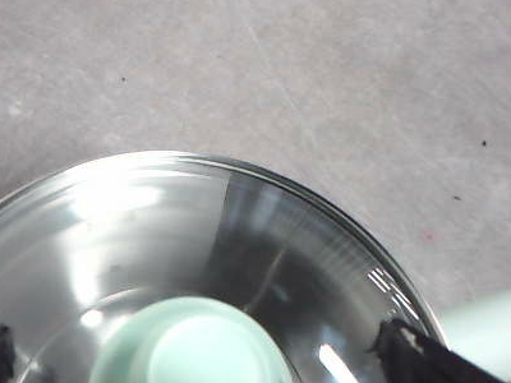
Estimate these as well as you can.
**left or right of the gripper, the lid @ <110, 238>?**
Left

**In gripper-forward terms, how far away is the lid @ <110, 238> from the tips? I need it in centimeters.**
6.6 cm

